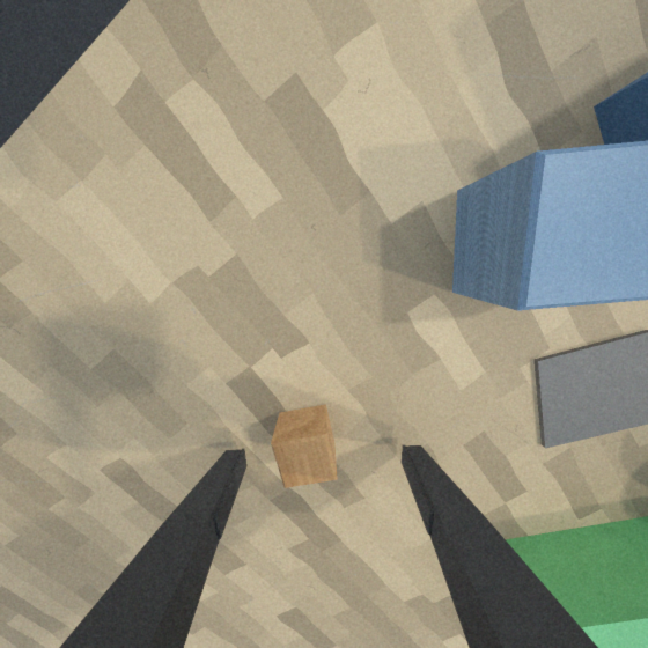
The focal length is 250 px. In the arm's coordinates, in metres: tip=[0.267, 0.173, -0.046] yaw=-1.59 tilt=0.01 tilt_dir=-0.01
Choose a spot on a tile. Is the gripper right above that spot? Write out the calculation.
Tile: pixel (593, 389)
Where the gripper would land: (323, 441)
Gap right in the picture ~ 0.133 m
Gap up in the picture ~ 0.030 m
Picture right, in the arm's axes = (cos(yaw), sin(yaw)) = (cos(-1.59), sin(-1.59)) = (-0.019, -1.000)
Picture up, in the arm's axes = (-sin(yaw), cos(yaw)) = (1.000, -0.019)
Move = gap right * picture right + gap up * picture up = 0.133 * (-0.019, -1.000) + 0.030 * (1.000, -0.019) = (0.027, -0.134) m
New position = tip + move = (0.267, 0.173) + (0.027, -0.134) = (0.294, 0.039) m
Distance to move = sqrt(0.027**2 + (-0.134)**2) = 0.137 m
Lined up (within 0.02 m)? 0.137 >= 0.02, so no
